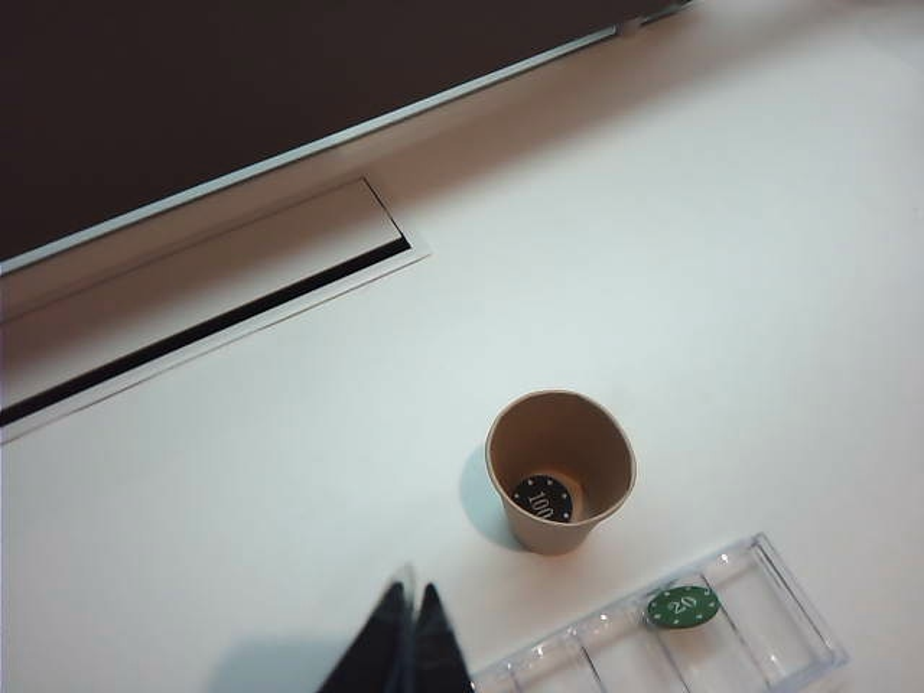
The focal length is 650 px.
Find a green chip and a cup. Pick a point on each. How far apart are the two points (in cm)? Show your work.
Green chip: at (679, 607), depth ≈ 36.1 cm
Cup: at (556, 439), depth ≈ 38.5 cm
Offset across the image ≈ 10.9 cm
Depth offset = 38.5 − 36.1 = 2.4 cm
Total distance = √(offset across the image² + depth offset²) = √(10.9² + 2.4²) = 11.2 cm
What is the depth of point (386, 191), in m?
0.565
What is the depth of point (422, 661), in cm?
8.0
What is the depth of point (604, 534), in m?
0.404
